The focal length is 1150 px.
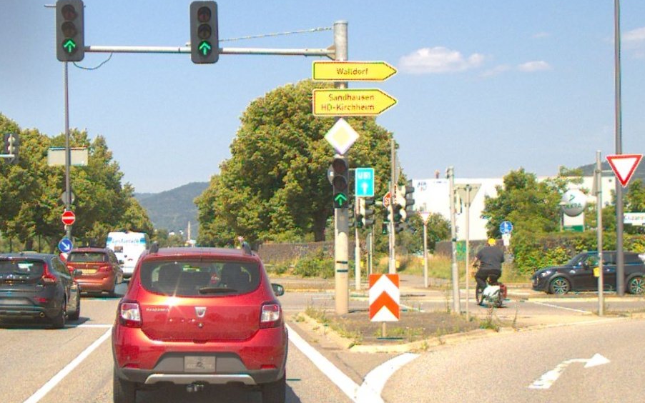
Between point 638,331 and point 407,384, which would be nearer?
point 407,384

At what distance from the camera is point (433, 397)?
12412mm

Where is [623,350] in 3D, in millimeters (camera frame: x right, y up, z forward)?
(4743, -2262, 18822)

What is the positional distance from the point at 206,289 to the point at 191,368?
71 centimetres

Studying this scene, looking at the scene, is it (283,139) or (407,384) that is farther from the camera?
(283,139)

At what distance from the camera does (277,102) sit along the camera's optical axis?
78040 mm

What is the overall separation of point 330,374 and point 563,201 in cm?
5185

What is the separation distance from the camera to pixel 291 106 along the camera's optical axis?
255ft

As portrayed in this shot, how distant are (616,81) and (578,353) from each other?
20944 mm

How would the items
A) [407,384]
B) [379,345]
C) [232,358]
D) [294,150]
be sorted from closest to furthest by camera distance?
[232,358] → [407,384] → [379,345] → [294,150]

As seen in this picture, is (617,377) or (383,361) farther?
(383,361)

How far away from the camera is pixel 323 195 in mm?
80091

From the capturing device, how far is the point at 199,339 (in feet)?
34.6

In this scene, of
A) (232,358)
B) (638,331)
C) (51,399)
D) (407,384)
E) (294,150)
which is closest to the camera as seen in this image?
(232,358)

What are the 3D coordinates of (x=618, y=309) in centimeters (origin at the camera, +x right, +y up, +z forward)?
(718, -252, 2903)

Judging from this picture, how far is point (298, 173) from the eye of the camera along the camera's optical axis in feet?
254

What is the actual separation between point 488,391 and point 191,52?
15637 millimetres

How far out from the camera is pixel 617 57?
37419 millimetres

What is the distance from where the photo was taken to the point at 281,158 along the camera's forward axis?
7875cm

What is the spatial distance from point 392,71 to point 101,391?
16.3 m

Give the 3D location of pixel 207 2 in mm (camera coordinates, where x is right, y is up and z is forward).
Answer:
(-2683, 4430, 26985)

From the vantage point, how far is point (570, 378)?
47.9 ft

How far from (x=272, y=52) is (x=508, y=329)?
879cm
